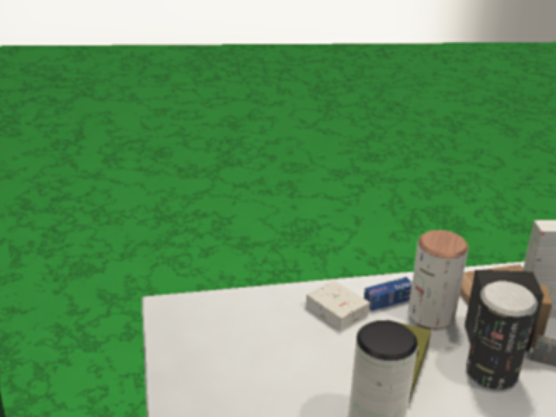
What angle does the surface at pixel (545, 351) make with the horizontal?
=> 89°.
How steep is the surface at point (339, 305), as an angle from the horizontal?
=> 1°.
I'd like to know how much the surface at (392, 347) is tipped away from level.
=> 1°.
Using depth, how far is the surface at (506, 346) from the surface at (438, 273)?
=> 5 inches.
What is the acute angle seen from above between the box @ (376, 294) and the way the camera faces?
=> 64°.
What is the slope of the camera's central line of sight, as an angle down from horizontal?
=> 29°.
